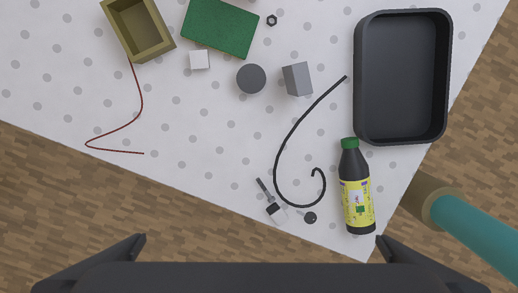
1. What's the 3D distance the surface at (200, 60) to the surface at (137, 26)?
12 centimeters
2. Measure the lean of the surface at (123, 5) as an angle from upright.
0°
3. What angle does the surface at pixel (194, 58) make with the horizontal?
0°
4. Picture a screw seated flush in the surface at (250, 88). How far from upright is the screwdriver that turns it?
0°
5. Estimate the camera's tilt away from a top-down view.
12°
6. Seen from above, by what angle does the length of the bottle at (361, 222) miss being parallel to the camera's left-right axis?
79°
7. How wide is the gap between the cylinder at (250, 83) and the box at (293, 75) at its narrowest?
3 centimeters
